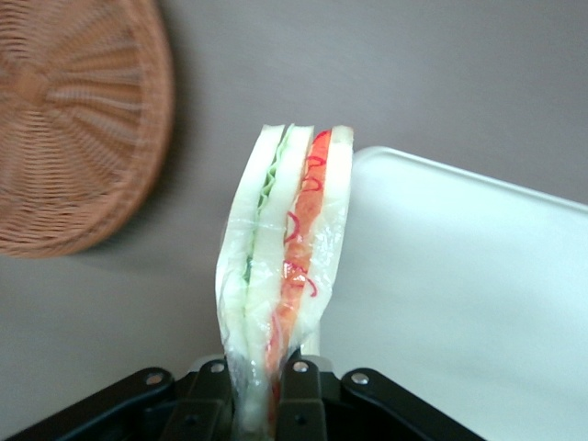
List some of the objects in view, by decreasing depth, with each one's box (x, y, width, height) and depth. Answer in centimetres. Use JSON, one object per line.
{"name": "white tray", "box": [321, 147, 267, 294], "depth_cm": 32.7}
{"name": "brown wicker basket", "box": [0, 0, 173, 257], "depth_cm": 31.0}

